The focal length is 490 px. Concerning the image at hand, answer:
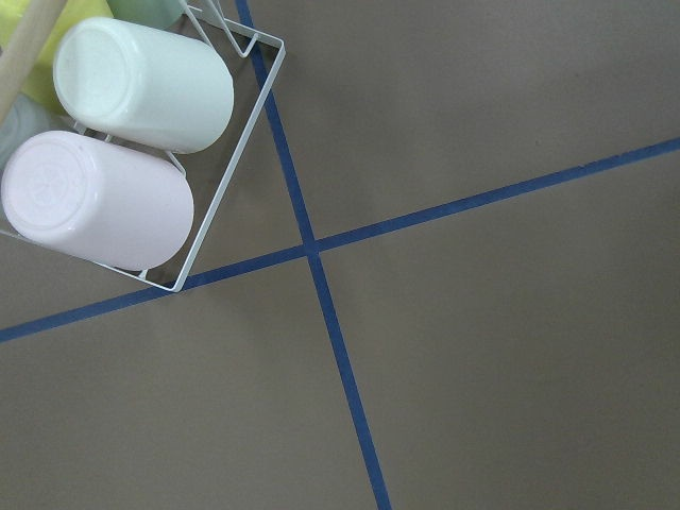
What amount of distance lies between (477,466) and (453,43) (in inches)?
13.61

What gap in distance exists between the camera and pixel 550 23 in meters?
0.426

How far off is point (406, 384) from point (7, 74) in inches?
12.47

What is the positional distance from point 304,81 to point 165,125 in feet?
0.561

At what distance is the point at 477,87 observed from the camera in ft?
1.369

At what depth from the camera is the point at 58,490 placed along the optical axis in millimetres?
370

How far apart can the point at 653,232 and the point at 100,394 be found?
0.457 m

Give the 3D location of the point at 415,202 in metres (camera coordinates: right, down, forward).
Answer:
(0.061, -0.045, 0.403)

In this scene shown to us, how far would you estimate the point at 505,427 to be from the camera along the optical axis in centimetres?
37.7

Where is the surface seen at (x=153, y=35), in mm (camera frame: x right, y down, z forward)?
(-100, -119, 264)

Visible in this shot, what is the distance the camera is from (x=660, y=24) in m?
0.426

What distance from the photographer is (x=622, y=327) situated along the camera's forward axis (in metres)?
0.388

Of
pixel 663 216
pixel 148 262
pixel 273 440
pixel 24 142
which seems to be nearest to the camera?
pixel 24 142

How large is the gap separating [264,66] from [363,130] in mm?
101

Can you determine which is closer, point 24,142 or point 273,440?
point 24,142

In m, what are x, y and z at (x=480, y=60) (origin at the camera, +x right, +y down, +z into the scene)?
(0.119, -0.169, 0.421)

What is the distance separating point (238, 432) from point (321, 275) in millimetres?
136

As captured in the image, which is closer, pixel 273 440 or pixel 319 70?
pixel 273 440

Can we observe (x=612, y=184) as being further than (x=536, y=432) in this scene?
Yes

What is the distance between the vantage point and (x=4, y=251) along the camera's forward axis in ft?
1.303

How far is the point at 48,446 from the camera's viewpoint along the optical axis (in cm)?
37.5

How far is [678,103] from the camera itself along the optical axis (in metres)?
0.415

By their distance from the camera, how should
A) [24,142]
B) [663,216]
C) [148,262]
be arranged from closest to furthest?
[24,142] → [148,262] → [663,216]
